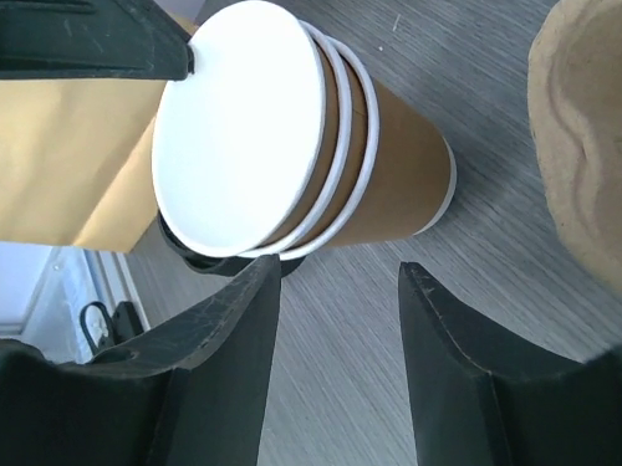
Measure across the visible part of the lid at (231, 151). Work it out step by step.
Actual size ~ 8.6 cm
Edges: (198, 251), (279, 8)
Apparent size = sqrt((279 - 198)**2 + (251 - 8)**2) = 256 px
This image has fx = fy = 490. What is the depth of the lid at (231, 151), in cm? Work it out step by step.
Depth = focal length * actual size / apparent size = 490 * 8.6 / 256 = 16.5 cm
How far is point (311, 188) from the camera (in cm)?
14.9
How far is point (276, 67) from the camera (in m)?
0.156
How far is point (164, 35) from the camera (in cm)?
17.7
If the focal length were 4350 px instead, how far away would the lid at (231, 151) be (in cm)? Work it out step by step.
Depth = focal length * actual size / apparent size = 4350 * 8.6 / 256 = 146.1 cm
